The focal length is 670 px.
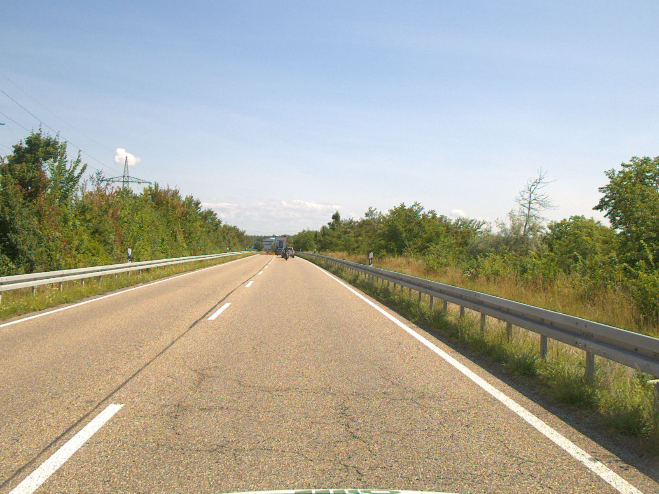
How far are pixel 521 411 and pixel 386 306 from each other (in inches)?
425

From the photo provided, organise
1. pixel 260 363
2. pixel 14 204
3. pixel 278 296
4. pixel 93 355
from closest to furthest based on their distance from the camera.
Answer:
1. pixel 260 363
2. pixel 93 355
3. pixel 278 296
4. pixel 14 204

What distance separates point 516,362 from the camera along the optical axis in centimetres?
810

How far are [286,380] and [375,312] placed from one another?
7.87 m

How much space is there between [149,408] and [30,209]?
68.5ft

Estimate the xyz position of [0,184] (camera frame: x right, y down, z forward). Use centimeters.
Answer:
(-1224, -222, 2443)

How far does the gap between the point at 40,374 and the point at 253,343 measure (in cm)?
346

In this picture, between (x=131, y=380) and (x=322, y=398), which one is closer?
(x=322, y=398)

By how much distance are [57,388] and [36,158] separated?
21.6 metres

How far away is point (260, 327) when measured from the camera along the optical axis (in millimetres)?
12466

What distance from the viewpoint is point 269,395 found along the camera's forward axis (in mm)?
6805

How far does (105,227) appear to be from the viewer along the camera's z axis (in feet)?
116

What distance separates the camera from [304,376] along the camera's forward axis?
7.84 metres

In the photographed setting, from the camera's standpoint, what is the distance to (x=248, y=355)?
924cm

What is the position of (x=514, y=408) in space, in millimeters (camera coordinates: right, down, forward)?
(1770, 1473, 6436)

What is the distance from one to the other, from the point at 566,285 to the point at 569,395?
483 inches

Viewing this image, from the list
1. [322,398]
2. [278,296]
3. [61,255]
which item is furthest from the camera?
[61,255]

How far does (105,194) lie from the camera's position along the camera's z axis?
37.2 meters

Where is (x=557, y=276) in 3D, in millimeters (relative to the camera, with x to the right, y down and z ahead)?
(6721, 814, 19787)

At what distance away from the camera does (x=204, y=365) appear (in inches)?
334

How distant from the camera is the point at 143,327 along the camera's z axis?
1237 centimetres

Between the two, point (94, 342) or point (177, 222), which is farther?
point (177, 222)
